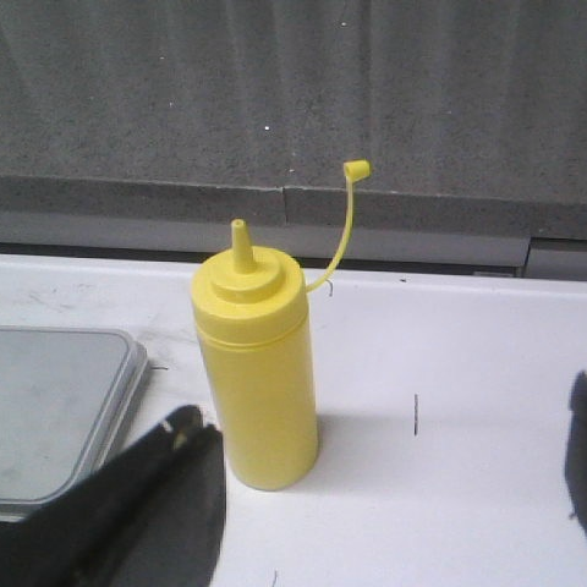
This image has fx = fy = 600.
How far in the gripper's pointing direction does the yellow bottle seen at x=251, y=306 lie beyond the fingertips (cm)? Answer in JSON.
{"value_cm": 18.1}
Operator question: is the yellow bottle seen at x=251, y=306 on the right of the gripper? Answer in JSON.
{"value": false}
